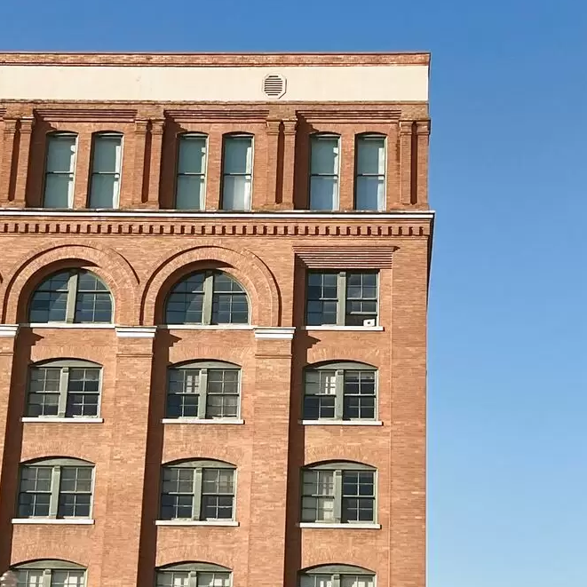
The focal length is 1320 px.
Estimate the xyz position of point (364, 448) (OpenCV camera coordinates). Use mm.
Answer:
(2176, 4731, 40488)

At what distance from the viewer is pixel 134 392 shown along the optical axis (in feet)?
135

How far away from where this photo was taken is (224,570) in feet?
129

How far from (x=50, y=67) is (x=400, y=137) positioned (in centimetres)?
1218

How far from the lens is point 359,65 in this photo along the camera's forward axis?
4488cm

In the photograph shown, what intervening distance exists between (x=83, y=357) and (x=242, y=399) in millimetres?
5233

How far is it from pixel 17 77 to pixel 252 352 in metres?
12.8

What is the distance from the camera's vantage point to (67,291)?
1685 inches

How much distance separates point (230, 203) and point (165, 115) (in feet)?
12.4

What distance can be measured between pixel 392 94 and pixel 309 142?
3.25 metres

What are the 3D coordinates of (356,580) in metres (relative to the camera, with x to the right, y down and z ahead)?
(1.88, 8.55, 39.37)

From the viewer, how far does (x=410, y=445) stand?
40.4 m

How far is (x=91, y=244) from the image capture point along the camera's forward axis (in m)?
42.9

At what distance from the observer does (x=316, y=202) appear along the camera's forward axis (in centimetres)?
4374

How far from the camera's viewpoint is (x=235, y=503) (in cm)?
4003

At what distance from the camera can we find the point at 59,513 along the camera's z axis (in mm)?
40170

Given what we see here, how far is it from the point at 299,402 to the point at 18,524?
30.6 ft

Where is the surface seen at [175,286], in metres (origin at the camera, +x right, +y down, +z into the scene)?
(-3.82, -0.23, 42.82)
